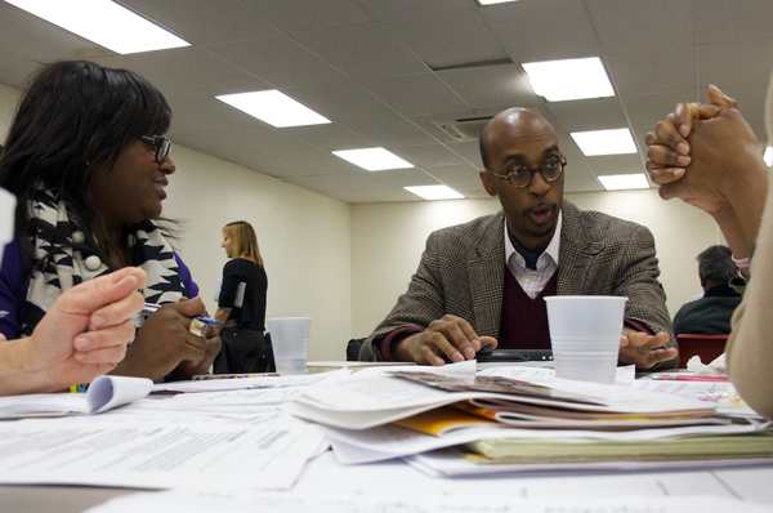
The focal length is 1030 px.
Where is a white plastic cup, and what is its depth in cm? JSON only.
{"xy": [585, 335], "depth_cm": 130.8}
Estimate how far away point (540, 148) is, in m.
2.051
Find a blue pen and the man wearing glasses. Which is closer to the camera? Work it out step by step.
Blue pen: pixel (156, 307), depth ≈ 161.9 cm
Man wearing glasses: pixel (524, 263), depth ≈ 203.7 cm
Depths: 161.9 < 203.7
Answer: blue pen
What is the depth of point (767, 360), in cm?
95.7
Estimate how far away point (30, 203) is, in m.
1.653
